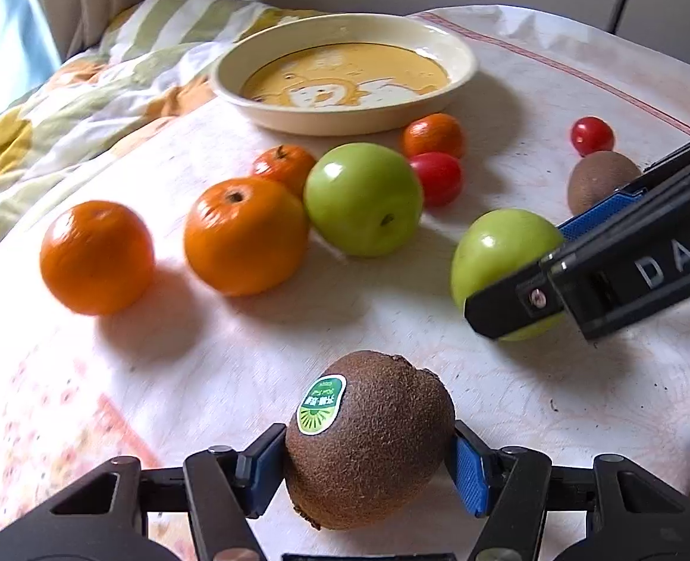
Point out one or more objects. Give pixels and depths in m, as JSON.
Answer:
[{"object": "green sticker", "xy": [321, 404], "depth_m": 0.122}]

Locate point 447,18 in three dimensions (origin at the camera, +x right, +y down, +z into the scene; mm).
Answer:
(109, -299, 428)

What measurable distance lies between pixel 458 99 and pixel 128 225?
0.248m

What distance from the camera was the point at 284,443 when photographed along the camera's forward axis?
126 millimetres

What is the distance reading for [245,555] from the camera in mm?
58

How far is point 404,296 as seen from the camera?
200 millimetres

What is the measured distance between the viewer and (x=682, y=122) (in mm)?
312

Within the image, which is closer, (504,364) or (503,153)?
(504,364)

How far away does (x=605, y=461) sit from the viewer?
0.278 ft

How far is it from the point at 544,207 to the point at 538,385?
0.374 feet

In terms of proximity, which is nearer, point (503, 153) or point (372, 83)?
point (503, 153)

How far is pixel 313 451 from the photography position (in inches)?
4.54

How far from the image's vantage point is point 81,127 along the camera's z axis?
65.1 cm

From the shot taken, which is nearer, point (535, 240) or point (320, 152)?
point (535, 240)

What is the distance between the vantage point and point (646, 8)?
1.582 feet

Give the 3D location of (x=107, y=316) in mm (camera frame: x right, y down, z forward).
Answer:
(-122, 16, 204)

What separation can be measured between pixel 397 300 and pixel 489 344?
0.046 m

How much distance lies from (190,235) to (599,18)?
35.36 inches
